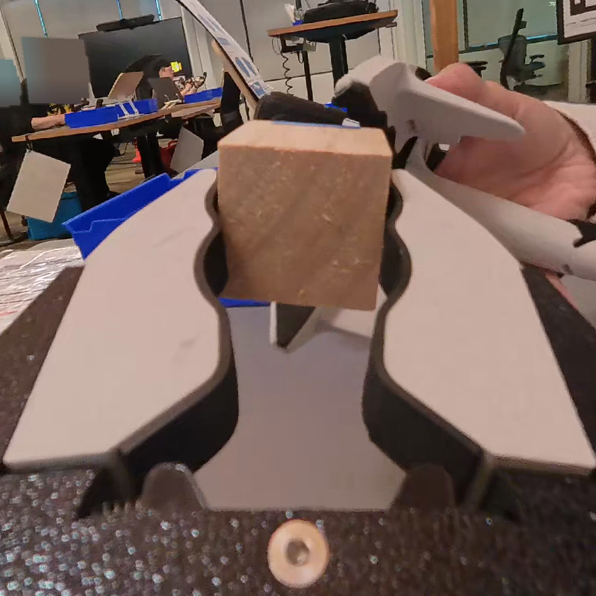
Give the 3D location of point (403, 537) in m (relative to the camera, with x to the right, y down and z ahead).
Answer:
(0.011, 0.023, 0.055)

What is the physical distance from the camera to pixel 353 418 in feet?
1.072

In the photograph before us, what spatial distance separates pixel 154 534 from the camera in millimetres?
56

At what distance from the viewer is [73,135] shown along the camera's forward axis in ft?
10.362

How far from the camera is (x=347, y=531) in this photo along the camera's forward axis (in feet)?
0.182

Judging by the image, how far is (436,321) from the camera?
3.23 inches

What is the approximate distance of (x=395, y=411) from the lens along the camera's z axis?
2.90 inches

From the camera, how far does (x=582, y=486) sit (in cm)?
6.3

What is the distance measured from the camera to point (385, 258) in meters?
0.103

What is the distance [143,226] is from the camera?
0.333ft
